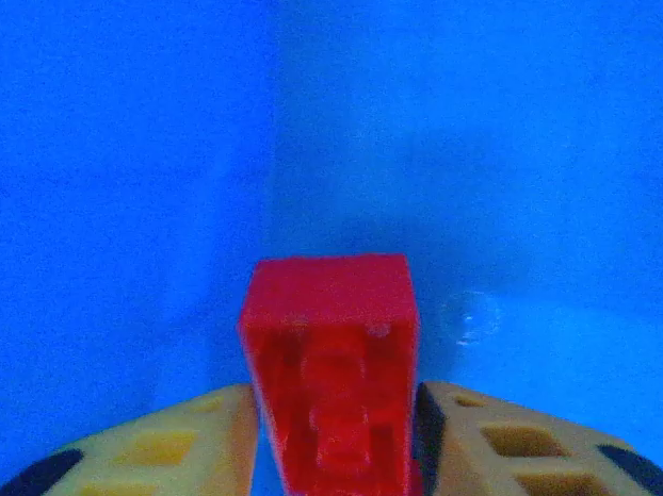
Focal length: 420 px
Q: I want to know how far the red lego at pixel <333, 364> is from the surface at <373, 404>. Report lengths in cm.
A: 1.5 centimeters
Q: Kindly provide the distance between the surface at <338, 318> and the surface at <472, 82>. Report lengths in cm.
A: 7.6 centimeters
Q: Distance of the surface at <350, 315> relative to the surface at <628, 374>, in cm?
A: 9.0 centimeters
Q: How distant is the surface at <550, 243> from the surface at <318, 308>, in cm?
A: 7.3 centimeters
